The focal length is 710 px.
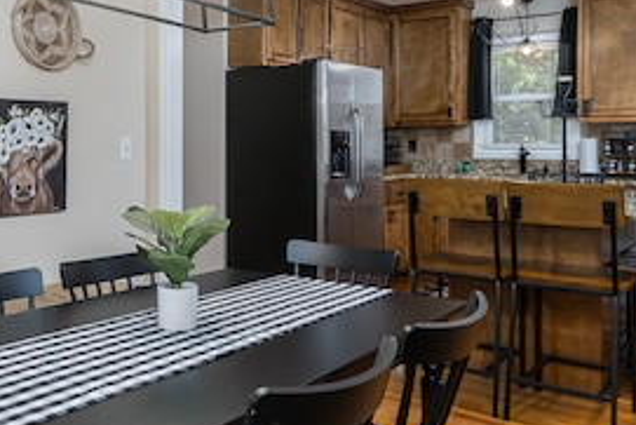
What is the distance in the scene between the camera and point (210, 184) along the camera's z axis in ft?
15.4

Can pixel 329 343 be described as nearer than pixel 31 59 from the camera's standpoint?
Yes

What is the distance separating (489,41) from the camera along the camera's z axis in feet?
22.2

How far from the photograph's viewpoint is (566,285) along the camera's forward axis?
346cm

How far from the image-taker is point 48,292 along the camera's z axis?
3.19 m

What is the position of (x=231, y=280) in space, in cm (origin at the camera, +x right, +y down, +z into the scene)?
(-34, 26, 272)

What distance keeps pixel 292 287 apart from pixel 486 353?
5.87 feet

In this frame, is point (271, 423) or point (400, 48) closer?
point (271, 423)

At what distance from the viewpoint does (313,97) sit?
14.4 feet

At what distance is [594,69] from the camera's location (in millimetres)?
6010

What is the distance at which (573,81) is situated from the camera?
20.6 ft

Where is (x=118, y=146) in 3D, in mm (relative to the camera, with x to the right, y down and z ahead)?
(-1127, -368, 3881)

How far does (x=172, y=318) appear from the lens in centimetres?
193

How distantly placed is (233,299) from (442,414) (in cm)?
79

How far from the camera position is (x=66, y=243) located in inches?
142

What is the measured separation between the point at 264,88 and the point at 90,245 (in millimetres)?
1529

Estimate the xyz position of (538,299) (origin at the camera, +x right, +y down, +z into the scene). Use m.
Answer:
(1.02, 0.41, 3.88)

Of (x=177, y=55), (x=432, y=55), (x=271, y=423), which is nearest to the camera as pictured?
(x=271, y=423)

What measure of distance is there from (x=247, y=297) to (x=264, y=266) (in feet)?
7.14

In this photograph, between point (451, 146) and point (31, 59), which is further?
point (451, 146)

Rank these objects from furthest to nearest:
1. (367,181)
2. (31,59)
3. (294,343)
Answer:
(367,181), (31,59), (294,343)

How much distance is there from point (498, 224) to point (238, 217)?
166cm

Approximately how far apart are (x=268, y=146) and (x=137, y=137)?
0.89 m
